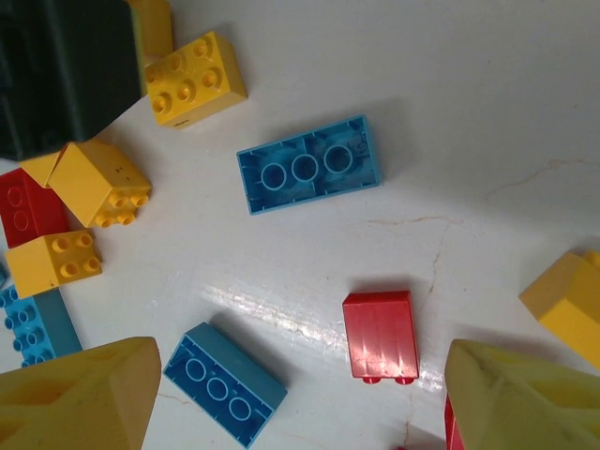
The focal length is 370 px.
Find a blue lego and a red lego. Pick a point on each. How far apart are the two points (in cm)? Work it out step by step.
Blue lego: pixel (225, 382), depth ≈ 19.7 cm
Red lego: pixel (379, 337), depth ≈ 17.3 cm
Offset in the image plane ≈ 8.4 cm
Depth offset = 19.7 - 17.3 = 2.4 cm
Straight-line distance = √(offset in the image plane² + depth offset²) = √(8.4² + 2.4²) = 8.7 cm
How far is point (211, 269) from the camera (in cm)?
21.8
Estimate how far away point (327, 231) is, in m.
0.19
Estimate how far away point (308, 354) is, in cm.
20.3
